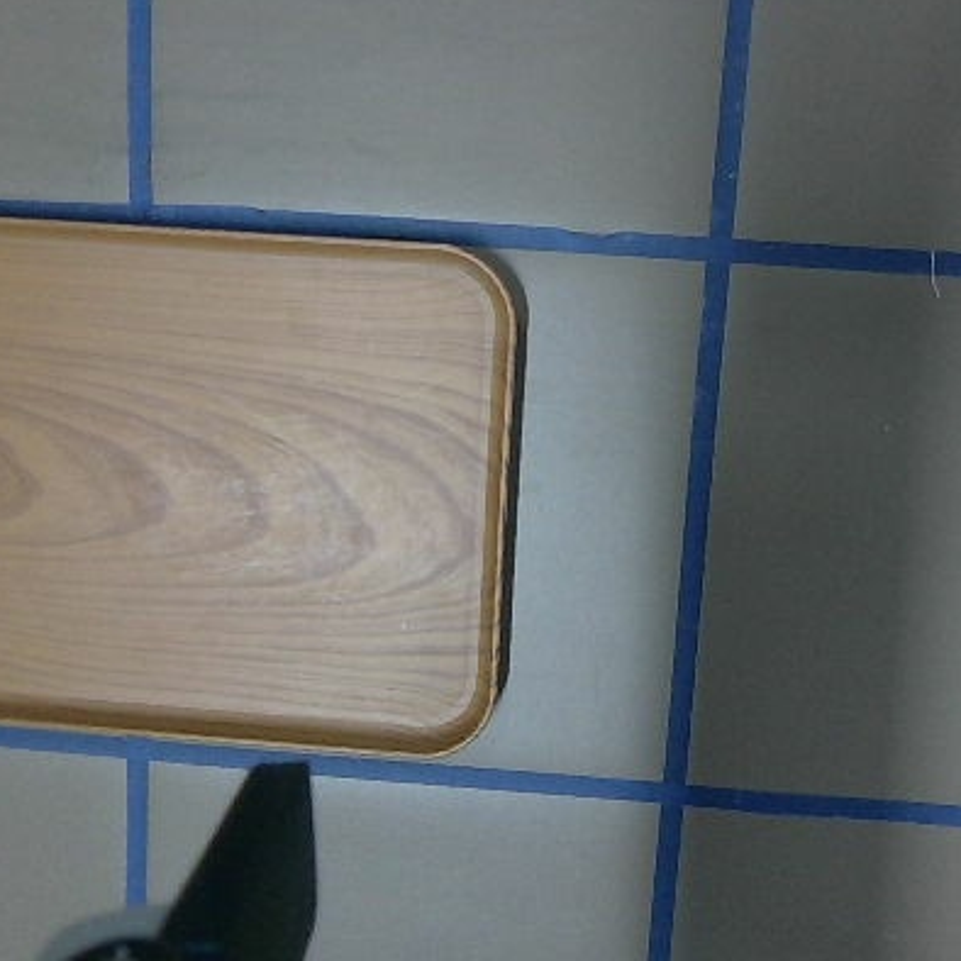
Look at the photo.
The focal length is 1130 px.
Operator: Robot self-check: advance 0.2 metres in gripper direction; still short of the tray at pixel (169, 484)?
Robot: yes
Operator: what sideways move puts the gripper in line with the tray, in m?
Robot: The lateral offset of the tray from the gripper fingertips is 0.184 metres to the left.
